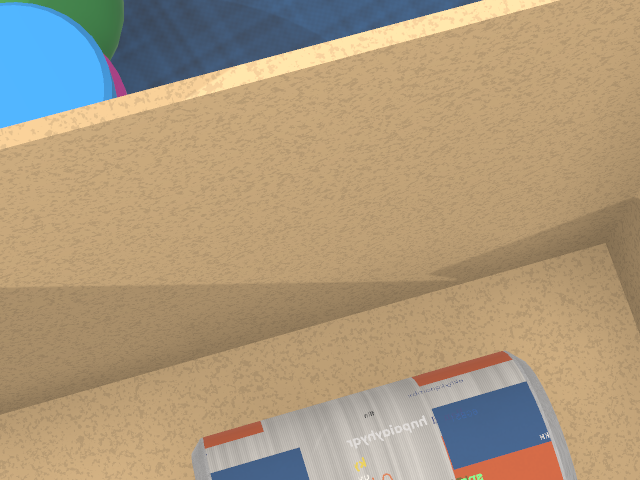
Question: From the camera, how far is the point at [189, 27]? [inches] Answer in a sentence.
Answer: The point at [189, 27] sits about 21.3 inches away.

Question: How much further from the camera does the point at [329, 307] appear to be than the point at [24, 174]? [inches] Tell me briefly.
Answer: 7.1 inches more distance.

Question: Say the depth of the point at [557, 476]. [inches] Answer in a sentence.
Answer: It's roughly 16.2 inches from the lens.

Question: Say the depth of the point at [575, 299]. [inches] Answer in a sentence.
Answer: Its depth is about 19.8 inches.

